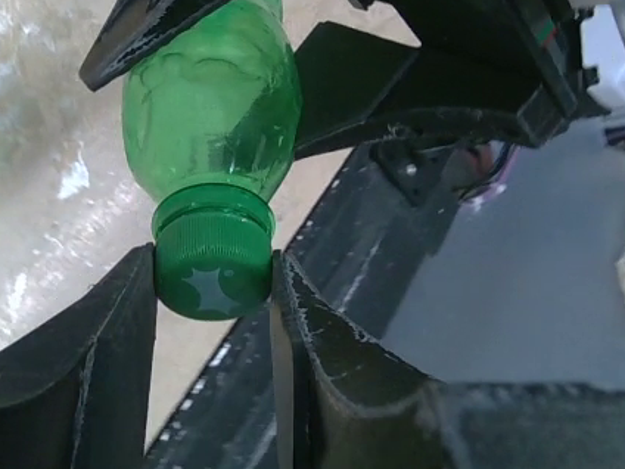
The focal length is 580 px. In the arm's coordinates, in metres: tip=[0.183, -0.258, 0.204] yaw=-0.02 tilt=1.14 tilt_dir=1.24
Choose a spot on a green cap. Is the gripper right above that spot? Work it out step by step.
Green cap: at (213, 230)
Spot straight below the gripper: (212, 257)
Error right in the image ≈ -0.007 m
Error up in the image ≈ 0.006 m
Image right, in the arm's axes = (cos(yaw), sin(yaw)) = (cos(-0.02), sin(-0.02)) = (1.000, -0.020)
Image up, in the arm's axes = (-sin(yaw), cos(yaw)) = (0.020, 1.000)
Move = error right × image right + error up × image up = -0.007 × (1.000, -0.020) + 0.006 × (0.020, 1.000) = (-0.007, 0.006) m
New position = tip + move = (0.183, -0.258) + (-0.007, 0.006) = (0.176, -0.252) m
Distance to move = √((-0.007)² + 0.006²) = 0.009 m
Lined up (within 0.02 m)? 0.009 < 0.02, so yes
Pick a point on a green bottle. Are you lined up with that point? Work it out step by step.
Green bottle: at (213, 102)
Spot straight below the gripper: (212, 257)
Error right in the image ≈ 0.003 m
Error up in the image ≈ 0.043 m
Image right, in the arm's axes = (cos(yaw), sin(yaw)) = (cos(-0.02), sin(-0.02)) = (1.000, -0.020)
Image up, in the arm's axes = (-sin(yaw), cos(yaw)) = (0.020, 1.000)
Move = error right × image right + error up × image up = 0.003 × (1.000, -0.020) + 0.043 × (0.020, 1.000) = (0.004, 0.043) m
New position = tip + move = (0.183, -0.258) + (0.004, 0.043) = (0.187, -0.215) m
Distance to move = √(0.004² + 0.043²) = 0.043 m
Lined up (within 0.02 m)? 0.043 ≥ 0.02, so no
